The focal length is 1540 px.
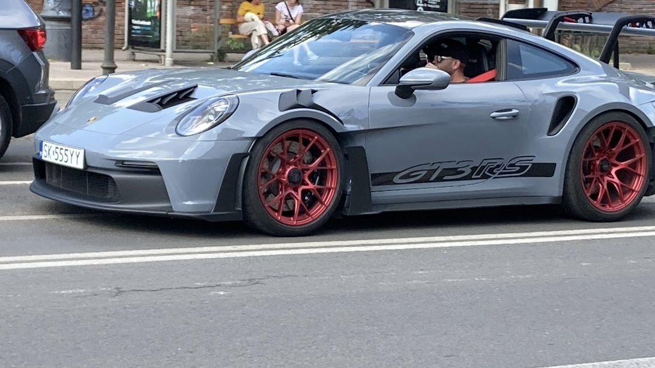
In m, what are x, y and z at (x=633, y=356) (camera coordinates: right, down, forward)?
(1.32, 0.74, 6.68)

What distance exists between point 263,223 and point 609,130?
2.72 metres

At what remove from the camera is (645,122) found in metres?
10.4

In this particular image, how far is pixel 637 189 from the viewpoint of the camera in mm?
10515

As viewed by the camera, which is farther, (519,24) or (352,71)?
(519,24)

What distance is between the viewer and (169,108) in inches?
353

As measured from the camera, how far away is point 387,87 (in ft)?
30.8

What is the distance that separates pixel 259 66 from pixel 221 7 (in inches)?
584

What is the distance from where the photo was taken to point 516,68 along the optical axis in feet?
33.2

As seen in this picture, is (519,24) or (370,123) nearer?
(370,123)

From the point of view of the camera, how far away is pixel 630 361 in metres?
6.59

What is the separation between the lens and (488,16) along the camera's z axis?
27.8 metres

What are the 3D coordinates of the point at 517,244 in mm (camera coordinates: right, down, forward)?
(1160, 368, 9385)

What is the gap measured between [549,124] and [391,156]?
4.23 ft

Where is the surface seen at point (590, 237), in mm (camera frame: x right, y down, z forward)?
(1674, 339, 9796)

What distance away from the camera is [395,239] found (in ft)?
30.5

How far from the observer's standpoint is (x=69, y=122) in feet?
30.5

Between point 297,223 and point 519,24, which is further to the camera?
point 519,24

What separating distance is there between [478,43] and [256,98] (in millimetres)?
1867

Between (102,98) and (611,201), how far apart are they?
3514 mm

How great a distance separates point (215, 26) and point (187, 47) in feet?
1.78
